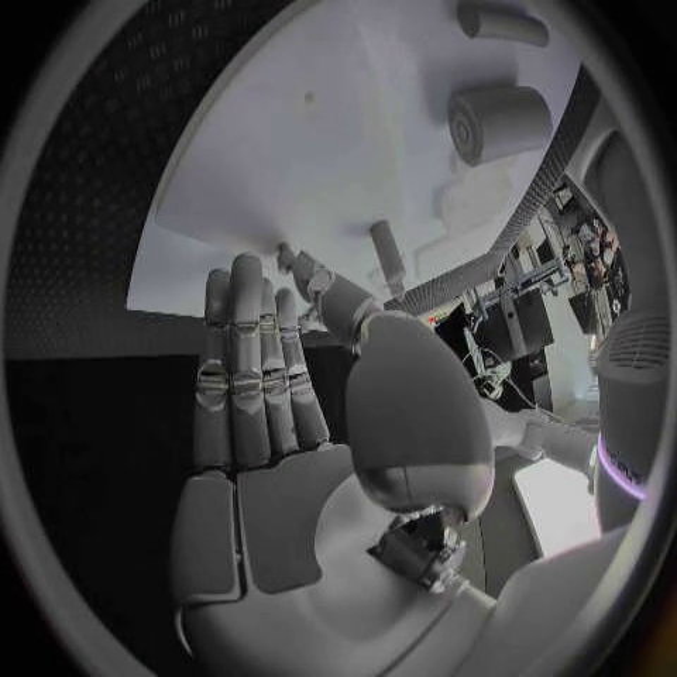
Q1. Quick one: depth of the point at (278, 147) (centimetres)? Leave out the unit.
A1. 6.3

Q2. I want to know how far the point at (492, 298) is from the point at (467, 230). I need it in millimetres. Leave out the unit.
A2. 1150

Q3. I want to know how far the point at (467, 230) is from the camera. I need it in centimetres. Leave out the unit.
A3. 18.9

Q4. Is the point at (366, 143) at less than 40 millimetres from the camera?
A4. No

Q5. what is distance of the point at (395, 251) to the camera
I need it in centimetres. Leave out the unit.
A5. 12.3

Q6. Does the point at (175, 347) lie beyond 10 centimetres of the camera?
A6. Yes

